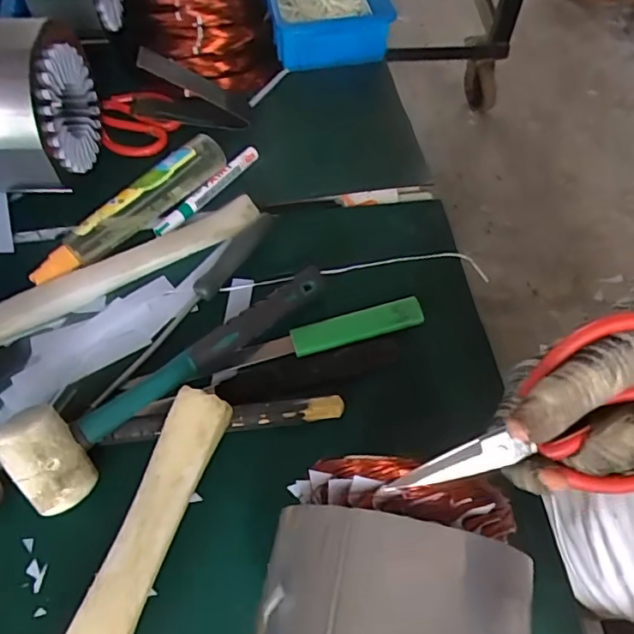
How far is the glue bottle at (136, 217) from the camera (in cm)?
52.6
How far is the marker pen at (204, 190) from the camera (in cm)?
55.4
